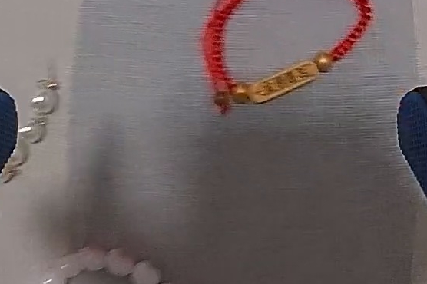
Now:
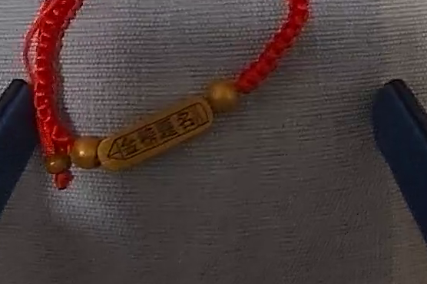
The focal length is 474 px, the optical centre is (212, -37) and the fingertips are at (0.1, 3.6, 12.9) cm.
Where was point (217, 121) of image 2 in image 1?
[319, 76]
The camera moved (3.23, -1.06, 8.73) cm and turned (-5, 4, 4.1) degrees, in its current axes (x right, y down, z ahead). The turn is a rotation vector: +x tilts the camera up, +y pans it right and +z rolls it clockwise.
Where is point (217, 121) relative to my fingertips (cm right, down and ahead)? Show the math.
Same point in image 1: (319, 76)
Lens distortion: small
Without the rotation = (319, 76) rotated by (5, -4, -4.1) degrees = (289, 25)
Shift in y = 25 - 121 = -96 px
Pixels from centre = 25 - (-37) = 62 px
Depth = (focal length * move down - pixels from centre * move ahead) / shift = (474 * (-1.06) - 62 * 8.73) / (-96) = (-502.44 - 541.26) / (-96) = -1043.7 / (-96) = 10.9 cm
Right of the camera = (x - centre x) * depth / focal length = (217 - 212) * 10.9 / 474 = 0.1 cm
Down from the camera = (y - centre y) * depth / focal length = (121 - (-37)) * 10.9 / 474 = 3.6 cm
From the fingertips = (right, down, depth) - fingertips = (0.1, 3.6, 10.9) - (0.1, 3.6, 12.9) = (0.0, 0.0, -2.0) cm
Between the fingers? yes
